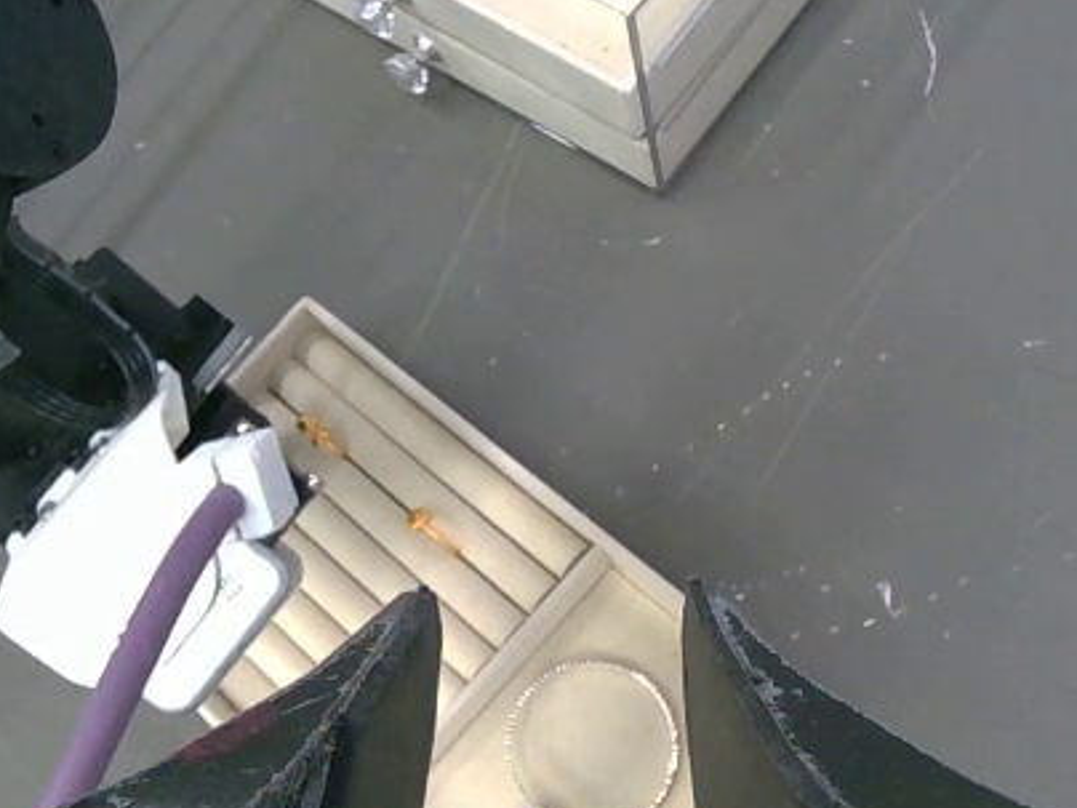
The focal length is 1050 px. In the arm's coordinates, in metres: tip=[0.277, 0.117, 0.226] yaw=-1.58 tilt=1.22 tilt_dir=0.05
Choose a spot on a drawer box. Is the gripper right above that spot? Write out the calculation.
Drawer box: pixel (537, 590)
Spot straight below the gripper: (662, 748)
Offset right in the image: about -0.041 m
Offset up in the image: about 0.052 m
Image right, in the arm's axes = (cos(yaw), sin(yaw)) = (cos(-1.58), sin(-1.58)) = (-0.009, -1.000)
Image up, in the arm's axes = (-sin(yaw), cos(yaw)) = (1.000, -0.009)
Move = offset right * image right + offset up * image up = -0.041 * (-0.009, -1.000) + 0.052 * (1.000, -0.009) = (0.052, 0.041) m
Goal = tip + move = (0.277, 0.117) + (0.052, 0.041) = (0.329, 0.158) m
Distance to move = sqrt(0.052^2 + 0.041^2) = 0.066 m
Lined up (within 0.02 m)? 0.066 >= 0.02, so no
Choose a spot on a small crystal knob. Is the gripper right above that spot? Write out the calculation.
Small crystal knob: pixel (377, 9)
Spot straight below the gripper: (662, 748)
Offset right in the image: about -0.099 m
Offset up in the image: about 0.266 m
Image right, in the arm's axes = (cos(yaw), sin(yaw)) = (cos(-1.58), sin(-1.58)) = (-0.009, -1.000)
Image up, in the arm's axes = (-sin(yaw), cos(yaw)) = (1.000, -0.009)
Move = offset right * image right + offset up * image up = -0.099 * (-0.009, -1.000) + 0.266 * (1.000, -0.009) = (0.267, 0.097) m
Goal = tip + move = (0.277, 0.117) + (0.267, 0.097) = (0.544, 0.214) m
Distance to move = sqrt(0.267^2 + 0.097^2) = 0.284 m
Lined up (within 0.02 m)? 0.284 >= 0.02, so no
